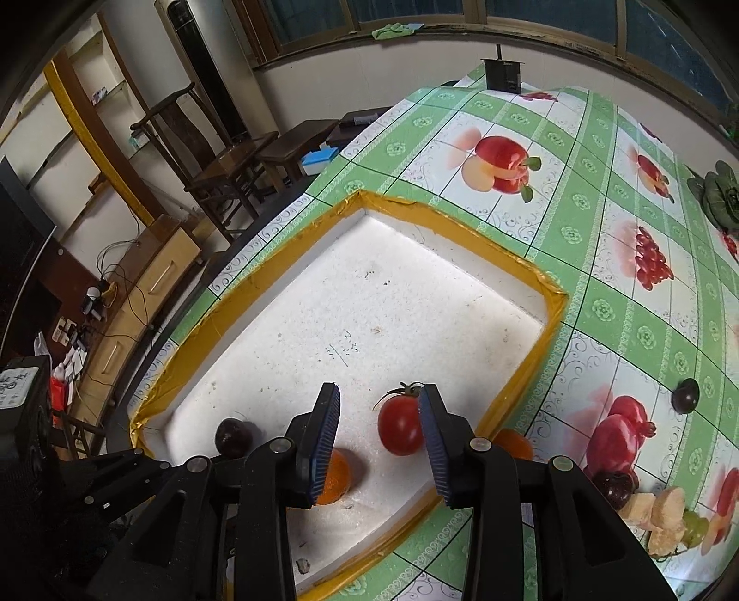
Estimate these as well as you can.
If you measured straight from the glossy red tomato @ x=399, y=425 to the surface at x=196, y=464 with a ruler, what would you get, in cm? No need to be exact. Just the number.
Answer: 11
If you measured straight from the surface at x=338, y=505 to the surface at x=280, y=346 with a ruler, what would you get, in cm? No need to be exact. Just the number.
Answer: 12
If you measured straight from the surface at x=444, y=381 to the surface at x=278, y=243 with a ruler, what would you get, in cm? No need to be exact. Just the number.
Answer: 19
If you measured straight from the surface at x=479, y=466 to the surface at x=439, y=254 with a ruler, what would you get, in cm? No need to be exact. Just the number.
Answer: 17
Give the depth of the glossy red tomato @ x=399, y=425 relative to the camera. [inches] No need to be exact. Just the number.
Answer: 6
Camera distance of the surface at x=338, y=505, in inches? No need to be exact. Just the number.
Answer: 6
